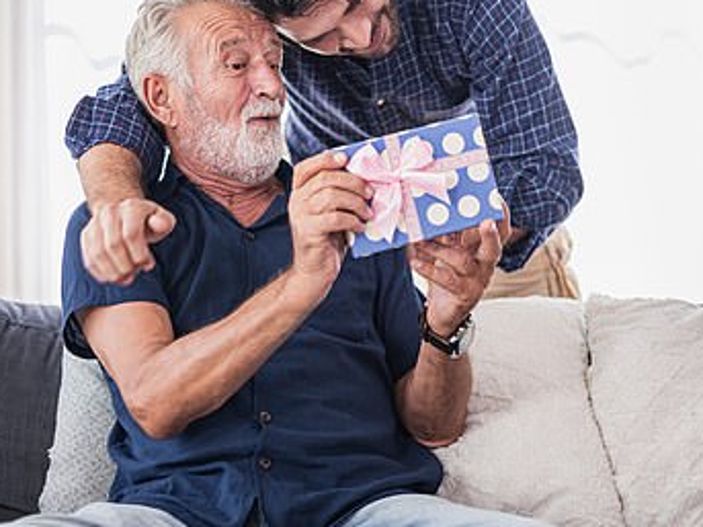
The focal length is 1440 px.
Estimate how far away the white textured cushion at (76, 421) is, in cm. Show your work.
Edge pixels: (92, 359), (67, 512)
Physical span ≈ 23.2 cm
Span in pixels = √((92 − 67)² + (512 − 359)²) = 155 px
Distance = focal length × physical span / span in pixels = 1440 × 23.2 / 155 = 215.5 cm
